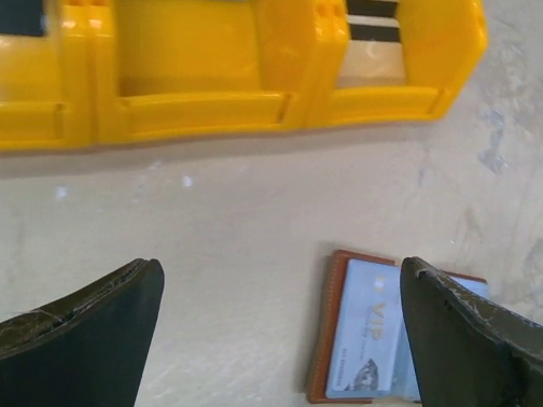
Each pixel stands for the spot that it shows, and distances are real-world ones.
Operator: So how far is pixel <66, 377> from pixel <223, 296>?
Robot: Approx. 211 mm
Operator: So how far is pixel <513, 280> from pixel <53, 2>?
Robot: Approx. 403 mm
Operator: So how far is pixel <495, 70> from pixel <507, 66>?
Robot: Approx. 19 mm
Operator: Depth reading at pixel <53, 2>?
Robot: Approx. 215 mm
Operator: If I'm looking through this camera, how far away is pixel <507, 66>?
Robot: Approx. 409 mm
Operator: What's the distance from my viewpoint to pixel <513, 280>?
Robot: Approx. 404 mm
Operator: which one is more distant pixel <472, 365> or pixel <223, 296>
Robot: Pixel <223, 296>
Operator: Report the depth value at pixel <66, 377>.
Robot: Approx. 91 mm
